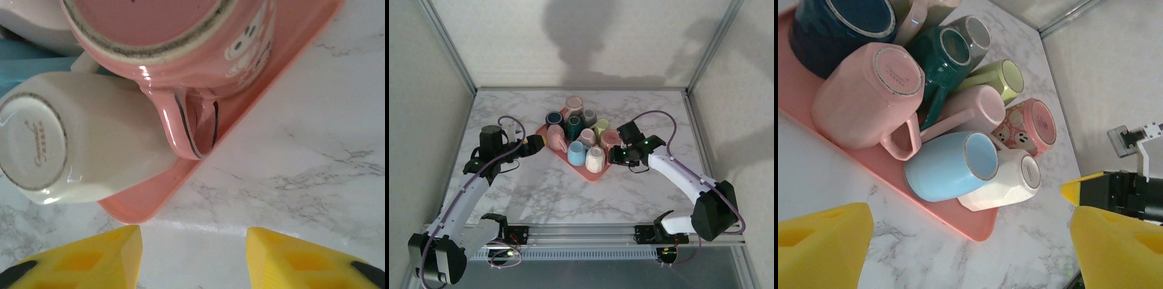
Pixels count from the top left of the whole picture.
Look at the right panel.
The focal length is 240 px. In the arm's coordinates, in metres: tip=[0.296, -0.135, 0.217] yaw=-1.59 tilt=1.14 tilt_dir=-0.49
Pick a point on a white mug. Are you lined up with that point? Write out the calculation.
White mug: pixel (1003, 184)
Where the gripper would land if lowered straight down: (827, 233)
Gap right in the image ≈ 0.162 m
Gap up in the image ≈ 0.065 m
Image right, in the arm's axes = (cos(yaw), sin(yaw)) = (cos(-1.59), sin(-1.59)) = (-0.019, -1.000)
Image up, in the arm's axes = (-sin(yaw), cos(yaw)) = (1.000, -0.019)
Move = gap right × image right + gap up × image up = 0.162 × (-0.019, -1.000) + 0.065 × (1.000, -0.019) = (0.062, -0.163) m
Target = tip + move = (0.296, -0.135) + (0.062, -0.163) = (0.358, -0.298) m
Distance to move = √(0.062² + (-0.163)²) = 0.174 m
Lined up (within 0.02 m)? 0.174 ≥ 0.02, so no
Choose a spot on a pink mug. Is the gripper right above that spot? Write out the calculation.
Pink mug: pixel (868, 99)
Where the gripper would land if lowered straight down: (827, 233)
Gap right in the image ≈ -0.019 m, after correcting for the viewing angle (in raw pixels, the point is right of the landing spot)
Gap up in the image ≈ 0.100 m
Image right, in the arm's axes = (cos(yaw), sin(yaw)) = (cos(-1.59), sin(-1.59)) = (-0.019, -1.000)
Image up, in the arm's axes = (-sin(yaw), cos(yaw)) = (1.000, -0.019)
Move = gap right × image right + gap up × image up = -0.019 × (-0.019, -1.000) + 0.100 × (1.000, -0.019) = (0.100, 0.017) m
Target = tip + move = (0.296, -0.135) + (0.100, 0.017) = (0.396, -0.118) m
Distance to move = √(0.100² + 0.017²) = 0.101 m
Lined up (within 0.02 m)? 0.101 ≥ 0.02, so no
